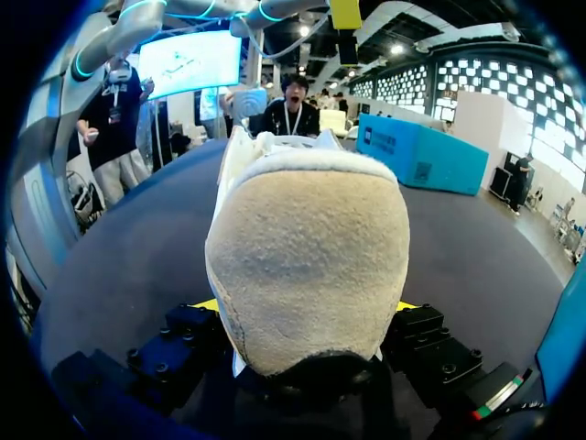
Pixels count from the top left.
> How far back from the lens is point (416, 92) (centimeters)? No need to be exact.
466
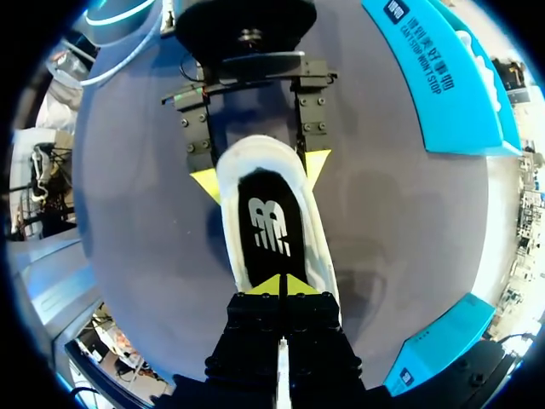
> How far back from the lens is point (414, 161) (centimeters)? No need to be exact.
20
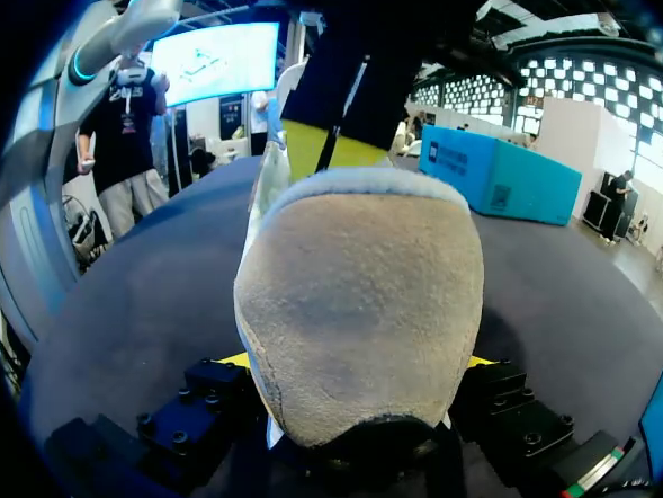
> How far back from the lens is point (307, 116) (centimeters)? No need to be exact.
8
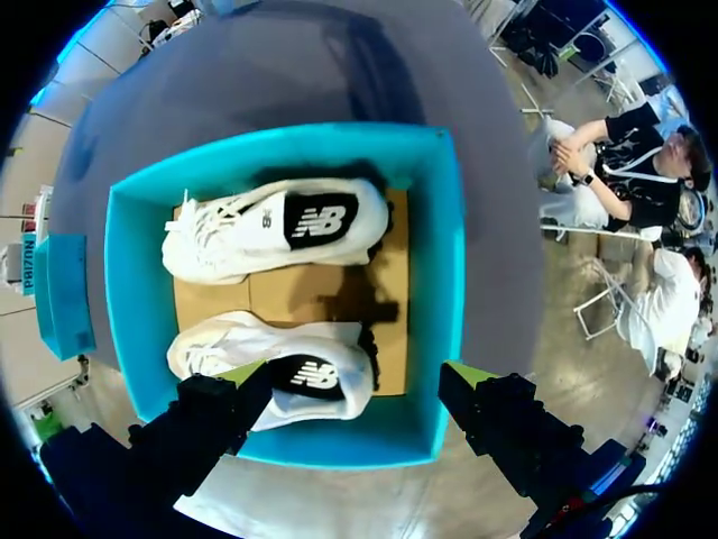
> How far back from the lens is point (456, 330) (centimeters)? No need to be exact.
16
